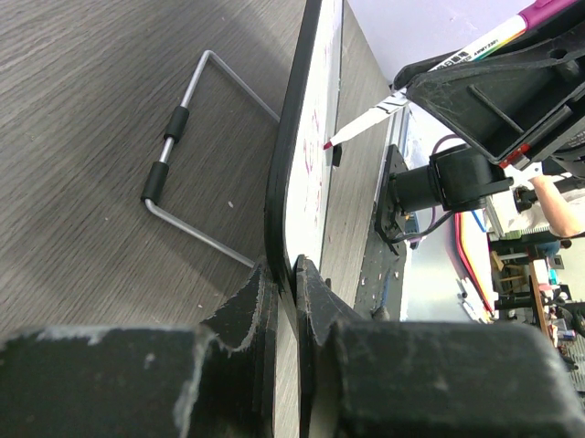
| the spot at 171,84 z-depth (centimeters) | 25.0 |
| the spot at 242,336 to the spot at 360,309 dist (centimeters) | 34.6 |
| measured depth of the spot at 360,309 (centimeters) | 39.6 |
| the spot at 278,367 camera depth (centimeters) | 27.2 |
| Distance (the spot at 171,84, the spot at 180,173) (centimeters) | 6.6 |
